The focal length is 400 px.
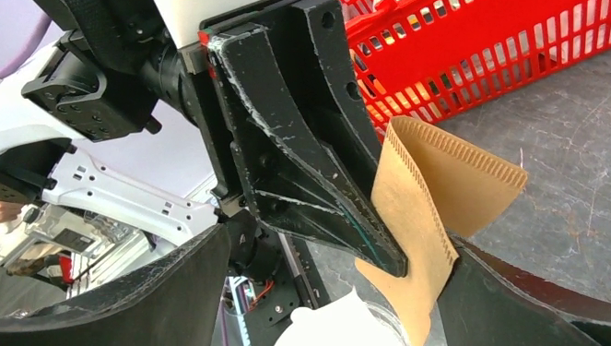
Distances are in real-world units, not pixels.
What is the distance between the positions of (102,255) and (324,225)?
945mm

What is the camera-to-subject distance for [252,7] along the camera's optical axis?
177 mm

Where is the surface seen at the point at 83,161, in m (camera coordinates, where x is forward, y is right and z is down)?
(0.487, -0.262, -0.013)

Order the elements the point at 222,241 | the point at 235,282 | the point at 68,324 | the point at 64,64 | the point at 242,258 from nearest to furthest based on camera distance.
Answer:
the point at 68,324
the point at 222,241
the point at 64,64
the point at 242,258
the point at 235,282

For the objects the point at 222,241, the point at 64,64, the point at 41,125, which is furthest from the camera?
the point at 41,125

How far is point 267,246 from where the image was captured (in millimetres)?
622

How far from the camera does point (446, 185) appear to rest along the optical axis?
14.9cm

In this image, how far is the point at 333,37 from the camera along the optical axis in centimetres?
17.9

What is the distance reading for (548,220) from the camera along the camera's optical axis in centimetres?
44.2

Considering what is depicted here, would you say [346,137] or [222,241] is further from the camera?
[346,137]

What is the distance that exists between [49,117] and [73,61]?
2.57 inches

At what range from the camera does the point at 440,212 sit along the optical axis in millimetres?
155

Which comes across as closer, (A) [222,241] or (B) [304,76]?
(A) [222,241]

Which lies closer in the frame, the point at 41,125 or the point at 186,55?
the point at 186,55

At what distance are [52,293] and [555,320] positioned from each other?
328.0 cm

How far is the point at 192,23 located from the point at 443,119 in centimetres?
50.1

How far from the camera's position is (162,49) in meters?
0.232

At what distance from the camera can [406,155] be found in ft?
0.436

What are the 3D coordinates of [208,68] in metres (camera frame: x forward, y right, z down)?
(0.169, -0.040, -0.043)

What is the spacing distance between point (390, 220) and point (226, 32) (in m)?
0.099

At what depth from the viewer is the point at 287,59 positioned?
0.607ft

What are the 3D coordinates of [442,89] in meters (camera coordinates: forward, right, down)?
(0.538, 0.190, -0.115)

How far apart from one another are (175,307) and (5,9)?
0.707m
